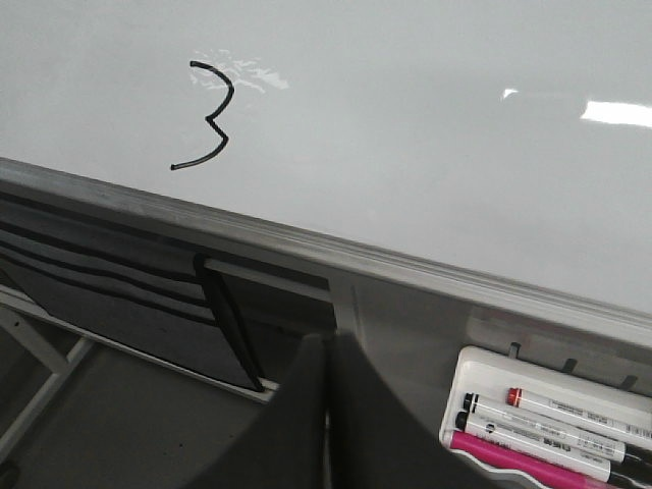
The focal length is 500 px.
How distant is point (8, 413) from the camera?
1.10m

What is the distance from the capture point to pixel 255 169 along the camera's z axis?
0.33 metres

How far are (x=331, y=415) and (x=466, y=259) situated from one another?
209 mm

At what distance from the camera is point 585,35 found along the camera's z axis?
0.24 meters

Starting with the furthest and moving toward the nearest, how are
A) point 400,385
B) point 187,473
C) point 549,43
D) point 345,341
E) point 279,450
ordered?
1. point 187,473
2. point 400,385
3. point 549,43
4. point 345,341
5. point 279,450

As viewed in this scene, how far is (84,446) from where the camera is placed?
3.611 feet

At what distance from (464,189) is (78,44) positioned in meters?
0.28

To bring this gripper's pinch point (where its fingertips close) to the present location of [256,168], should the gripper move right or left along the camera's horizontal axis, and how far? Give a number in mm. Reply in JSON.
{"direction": "left", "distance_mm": 49}

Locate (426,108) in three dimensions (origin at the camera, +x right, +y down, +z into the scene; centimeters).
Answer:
(5.3, -6.9, 27.4)

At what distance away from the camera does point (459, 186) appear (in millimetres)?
278

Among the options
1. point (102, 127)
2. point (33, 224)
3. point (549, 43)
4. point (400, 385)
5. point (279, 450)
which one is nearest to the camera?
point (279, 450)

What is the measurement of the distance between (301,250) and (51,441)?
42.96 inches

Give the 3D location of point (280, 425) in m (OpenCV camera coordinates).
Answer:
(-0.008, 0.029, 0.076)

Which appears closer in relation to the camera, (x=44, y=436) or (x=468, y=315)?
(x=468, y=315)

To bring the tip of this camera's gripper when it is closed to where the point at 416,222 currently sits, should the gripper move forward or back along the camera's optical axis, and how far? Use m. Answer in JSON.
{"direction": "forward", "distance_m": 0.176}

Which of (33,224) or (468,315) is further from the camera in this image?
(33,224)

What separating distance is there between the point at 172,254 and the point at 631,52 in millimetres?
396

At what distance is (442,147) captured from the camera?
276 millimetres

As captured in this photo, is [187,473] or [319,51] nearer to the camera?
[319,51]

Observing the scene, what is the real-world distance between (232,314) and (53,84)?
27.8 cm

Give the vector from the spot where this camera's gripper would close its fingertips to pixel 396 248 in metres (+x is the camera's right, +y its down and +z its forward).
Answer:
(0.039, -0.023, 0.184)

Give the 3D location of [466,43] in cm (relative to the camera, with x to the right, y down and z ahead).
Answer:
(7.0, -9.8, 25.9)

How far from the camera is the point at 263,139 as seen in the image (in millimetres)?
318

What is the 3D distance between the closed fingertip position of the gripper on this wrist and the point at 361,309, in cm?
30.2

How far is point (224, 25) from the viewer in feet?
1.01

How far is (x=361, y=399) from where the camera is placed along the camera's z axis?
84 mm

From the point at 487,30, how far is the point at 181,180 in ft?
0.71
